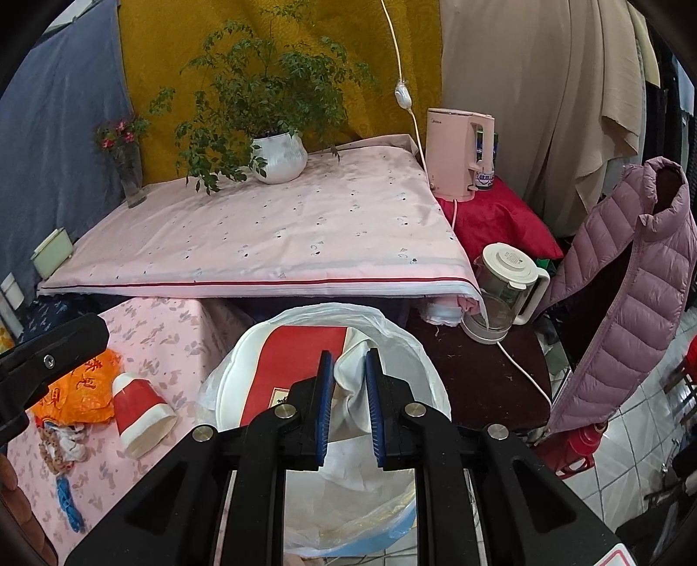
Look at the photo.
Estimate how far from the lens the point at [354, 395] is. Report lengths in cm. ~12.8 cm
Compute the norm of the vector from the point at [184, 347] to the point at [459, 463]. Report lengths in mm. ~368 mm
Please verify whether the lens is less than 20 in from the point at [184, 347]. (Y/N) Y
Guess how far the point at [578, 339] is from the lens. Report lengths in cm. ~48.0 cm
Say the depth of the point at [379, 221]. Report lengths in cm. ~46.2 cm
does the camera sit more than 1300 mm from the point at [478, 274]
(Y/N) N
